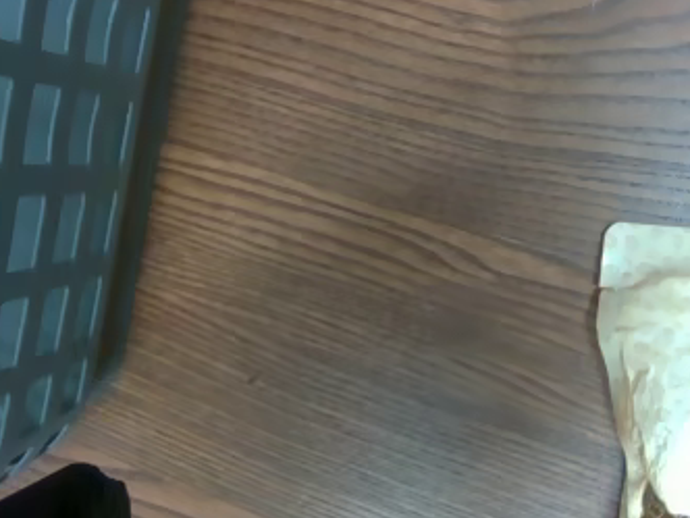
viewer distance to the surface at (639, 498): 247 mm
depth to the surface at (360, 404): 312 mm
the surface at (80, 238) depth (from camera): 269 mm
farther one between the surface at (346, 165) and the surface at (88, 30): The surface at (346, 165)
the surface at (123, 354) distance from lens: 350 mm
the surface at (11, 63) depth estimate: 212 mm
